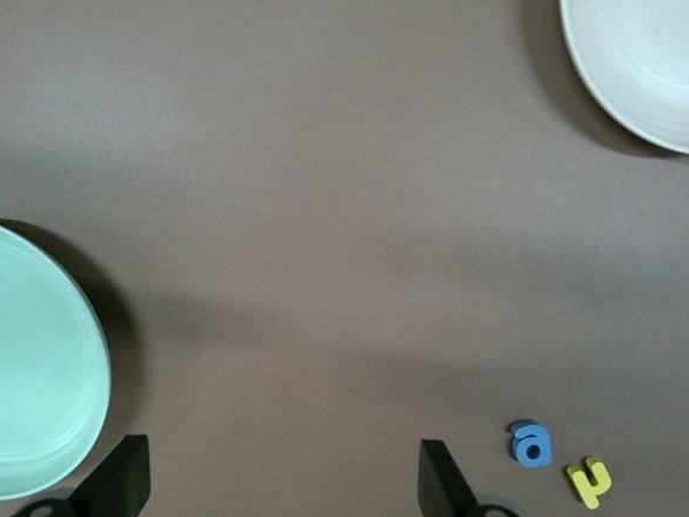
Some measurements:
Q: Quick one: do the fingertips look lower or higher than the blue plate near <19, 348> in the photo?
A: In the photo, the fingertips appear lower than the blue plate near <19, 348>.
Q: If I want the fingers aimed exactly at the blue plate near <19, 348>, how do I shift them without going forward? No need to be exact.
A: Slide 196mm to the left and 6mm up.
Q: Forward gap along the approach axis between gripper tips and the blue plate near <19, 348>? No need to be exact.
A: 155mm ahead.
